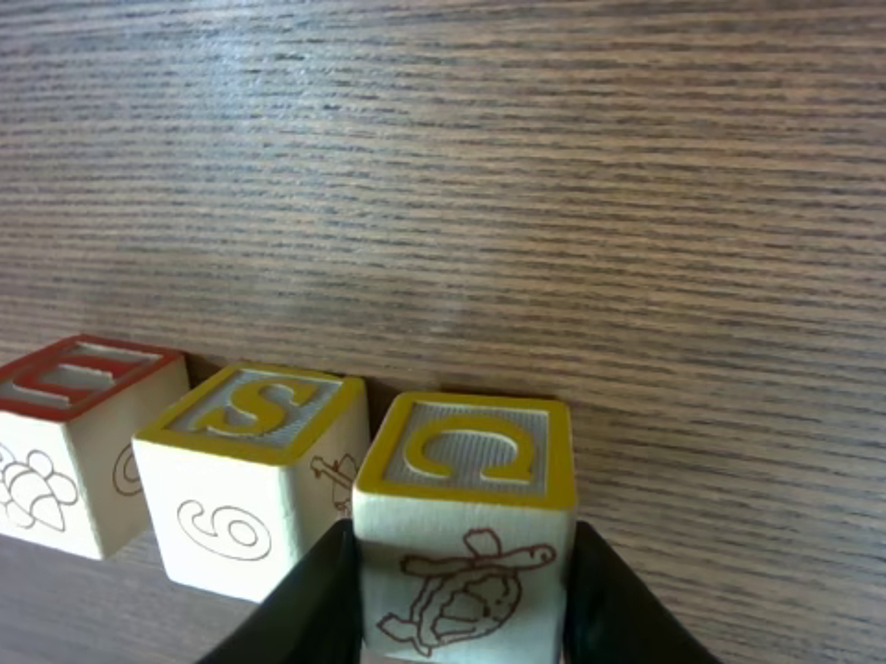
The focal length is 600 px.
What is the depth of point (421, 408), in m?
0.101
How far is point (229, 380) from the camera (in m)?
0.113
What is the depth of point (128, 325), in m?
0.126
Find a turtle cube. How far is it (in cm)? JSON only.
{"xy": [464, 506], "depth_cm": 7.6}
